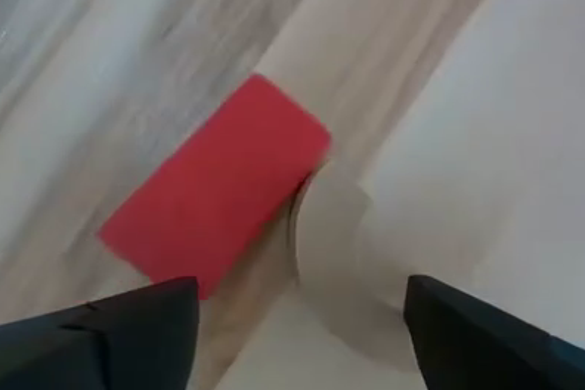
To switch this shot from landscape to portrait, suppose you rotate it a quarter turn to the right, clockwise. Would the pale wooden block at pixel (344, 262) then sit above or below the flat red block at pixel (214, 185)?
below
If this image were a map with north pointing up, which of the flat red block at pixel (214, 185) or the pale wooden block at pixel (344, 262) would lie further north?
the flat red block
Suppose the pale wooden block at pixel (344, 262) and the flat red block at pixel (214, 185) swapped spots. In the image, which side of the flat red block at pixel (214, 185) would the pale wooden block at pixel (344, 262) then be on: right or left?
left
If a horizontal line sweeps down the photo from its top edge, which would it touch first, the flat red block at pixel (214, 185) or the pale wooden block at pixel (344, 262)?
the flat red block
